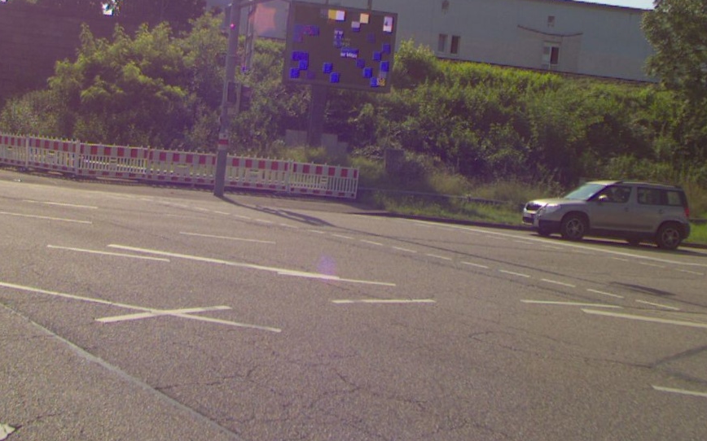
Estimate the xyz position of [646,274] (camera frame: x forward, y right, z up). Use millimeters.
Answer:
(15041, 5133, -885)

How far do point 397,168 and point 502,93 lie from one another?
830cm

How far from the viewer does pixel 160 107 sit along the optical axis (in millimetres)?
27882

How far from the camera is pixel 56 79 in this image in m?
33.5

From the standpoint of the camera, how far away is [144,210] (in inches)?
636

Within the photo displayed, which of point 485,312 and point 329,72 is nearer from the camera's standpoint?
point 485,312

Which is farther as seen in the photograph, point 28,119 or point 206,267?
point 28,119

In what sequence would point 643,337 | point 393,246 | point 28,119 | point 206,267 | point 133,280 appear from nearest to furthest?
point 133,280, point 643,337, point 206,267, point 393,246, point 28,119

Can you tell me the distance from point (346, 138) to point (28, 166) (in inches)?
453

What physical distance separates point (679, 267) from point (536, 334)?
381 inches

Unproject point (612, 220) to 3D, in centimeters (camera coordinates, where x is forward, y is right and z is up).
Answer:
(2117, 646, 2)

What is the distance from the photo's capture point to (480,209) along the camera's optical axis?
85.1 feet

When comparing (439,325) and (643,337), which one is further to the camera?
(643,337)

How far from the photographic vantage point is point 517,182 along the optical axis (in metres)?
29.0

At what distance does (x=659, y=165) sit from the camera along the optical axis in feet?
107

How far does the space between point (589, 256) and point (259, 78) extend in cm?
1818

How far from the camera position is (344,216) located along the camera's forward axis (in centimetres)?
2122

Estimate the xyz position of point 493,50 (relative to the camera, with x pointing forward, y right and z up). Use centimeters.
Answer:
(6539, 1112, 1322)

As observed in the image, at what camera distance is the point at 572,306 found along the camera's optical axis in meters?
10.5

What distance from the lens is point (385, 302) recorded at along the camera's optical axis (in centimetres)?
898

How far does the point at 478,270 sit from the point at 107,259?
5.91m

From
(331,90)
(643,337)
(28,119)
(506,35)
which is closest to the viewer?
(643,337)

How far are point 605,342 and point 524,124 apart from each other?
2538 centimetres
